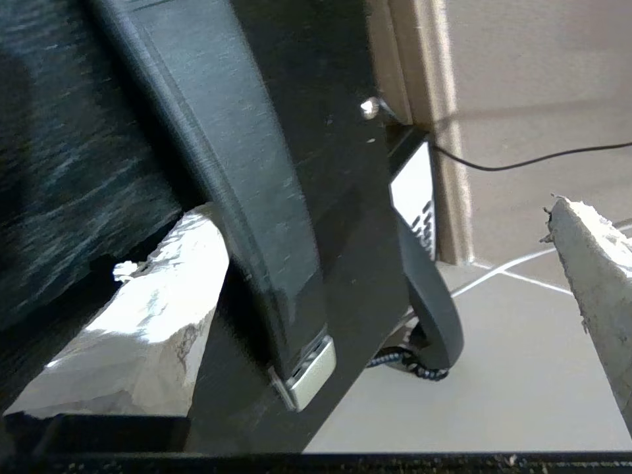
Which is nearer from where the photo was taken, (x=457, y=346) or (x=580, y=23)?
(x=580, y=23)

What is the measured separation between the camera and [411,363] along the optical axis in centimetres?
44.8

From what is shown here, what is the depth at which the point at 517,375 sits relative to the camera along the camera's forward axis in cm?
41.7

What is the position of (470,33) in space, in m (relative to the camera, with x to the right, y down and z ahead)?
(0.130, -0.171, 0.344)

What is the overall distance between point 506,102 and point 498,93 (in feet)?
0.04

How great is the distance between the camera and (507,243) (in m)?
0.49

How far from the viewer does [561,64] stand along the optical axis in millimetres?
313

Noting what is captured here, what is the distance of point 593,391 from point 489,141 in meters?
0.28

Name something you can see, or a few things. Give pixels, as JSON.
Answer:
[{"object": "strap", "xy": [250, 197]}]

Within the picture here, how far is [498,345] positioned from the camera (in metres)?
0.44

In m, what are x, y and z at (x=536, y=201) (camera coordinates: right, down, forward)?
(0.230, -0.037, 0.420)

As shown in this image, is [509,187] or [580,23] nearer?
[580,23]

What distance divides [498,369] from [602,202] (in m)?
0.19

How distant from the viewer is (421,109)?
0.43 meters

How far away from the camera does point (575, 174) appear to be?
0.37 metres

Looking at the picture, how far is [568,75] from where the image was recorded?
31.4 cm

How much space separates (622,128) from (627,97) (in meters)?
0.03
